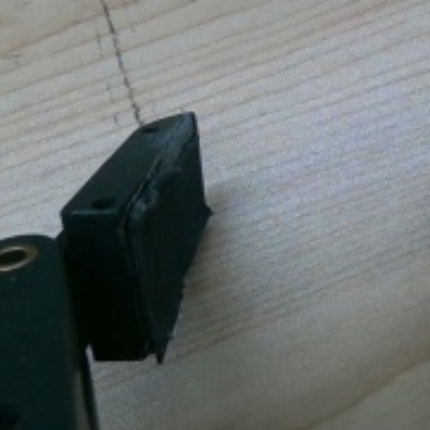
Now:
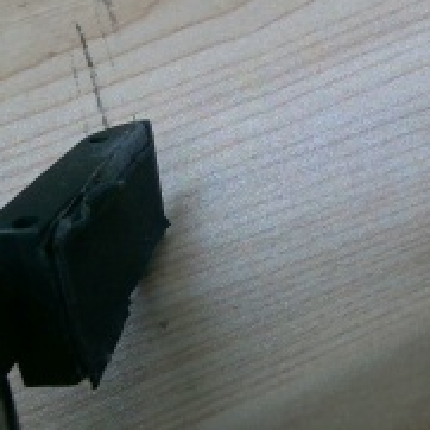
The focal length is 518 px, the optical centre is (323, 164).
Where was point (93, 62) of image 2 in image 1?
[115, 29]
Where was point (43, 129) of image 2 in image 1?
[69, 88]
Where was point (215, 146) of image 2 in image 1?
[228, 103]
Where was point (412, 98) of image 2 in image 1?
[411, 63]
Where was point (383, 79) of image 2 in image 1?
[385, 46]
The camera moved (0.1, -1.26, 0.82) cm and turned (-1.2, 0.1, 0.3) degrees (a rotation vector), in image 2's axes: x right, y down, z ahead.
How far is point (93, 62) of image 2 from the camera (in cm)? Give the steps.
Match in image 1: (115, 29)
Lens distortion: small
With the camera's turn undone = (115, 29) rotated by (1.2, -0.1, -0.3) degrees = (112, 18)
Parallax in y = 18 − 62 = -44 px
Pixels from centre = 18 − 164 = -146 px
Depth = (focal length × move down − pixels from centre × move ahead) / parallax = (518 × (-1.26) − (-146) × 0.82) / (-44) = (-652.68 − (-119.72)) / (-44) = -532.96 / (-44) = 12.1 cm
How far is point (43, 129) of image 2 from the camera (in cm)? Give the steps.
Match in image 1: (69, 88)
Lens distortion: small
With the camera's turn undone = (69, 88) rotated by (1.2, -0.1, -0.3) degrees = (67, 78)
Parallax in y = 78 − 129 = -51 px
Pixels from centre = 78 − 164 = -86 px
Depth = (focal length × move down − pixels from centre × move ahead) / parallax = (518 × (-1.26) − (-86) × 0.82) / (-51) = (-652.68 − (-70.52)) / (-51) = -582.16 / (-51) = 11.4 cm
